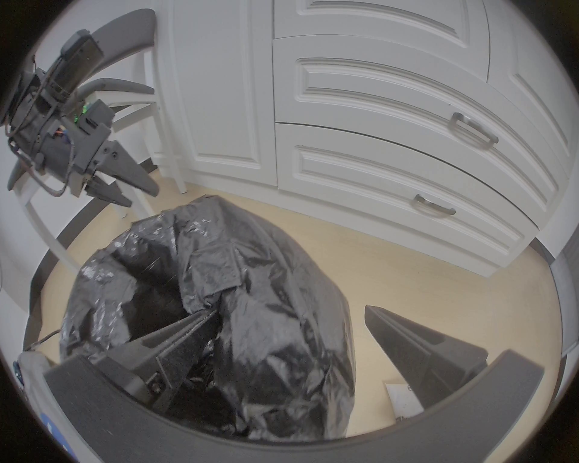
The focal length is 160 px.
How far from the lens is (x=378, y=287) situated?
1.068 feet

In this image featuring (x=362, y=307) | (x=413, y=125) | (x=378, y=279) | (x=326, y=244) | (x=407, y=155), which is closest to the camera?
(x=413, y=125)

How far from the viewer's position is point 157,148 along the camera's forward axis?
55.7 cm

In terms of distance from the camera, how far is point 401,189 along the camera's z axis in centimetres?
29.4

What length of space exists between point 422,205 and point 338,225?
0.771 ft

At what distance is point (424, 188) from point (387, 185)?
3.29 inches

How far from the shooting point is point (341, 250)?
401 millimetres

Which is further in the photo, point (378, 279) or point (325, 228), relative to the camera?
point (325, 228)

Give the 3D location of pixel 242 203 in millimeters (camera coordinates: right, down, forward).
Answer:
(-166, -97, 532)

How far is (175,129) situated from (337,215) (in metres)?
0.654

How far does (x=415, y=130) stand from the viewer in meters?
0.204

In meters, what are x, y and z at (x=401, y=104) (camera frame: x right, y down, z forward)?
(0.194, -0.220, 0.187)

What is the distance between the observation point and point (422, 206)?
0.292m

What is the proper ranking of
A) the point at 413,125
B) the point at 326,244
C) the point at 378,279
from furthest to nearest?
the point at 326,244 → the point at 378,279 → the point at 413,125

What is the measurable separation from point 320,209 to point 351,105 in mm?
278

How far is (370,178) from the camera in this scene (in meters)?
0.313

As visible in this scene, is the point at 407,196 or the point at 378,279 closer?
the point at 407,196

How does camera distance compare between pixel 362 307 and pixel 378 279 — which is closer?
pixel 362 307

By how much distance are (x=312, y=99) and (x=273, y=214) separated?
333 millimetres

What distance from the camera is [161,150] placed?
55.2cm

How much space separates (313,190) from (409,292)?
355 mm

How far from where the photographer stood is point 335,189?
37.0 cm

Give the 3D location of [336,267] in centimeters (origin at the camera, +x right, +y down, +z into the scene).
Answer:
(11.4, 8.8, 36.6)
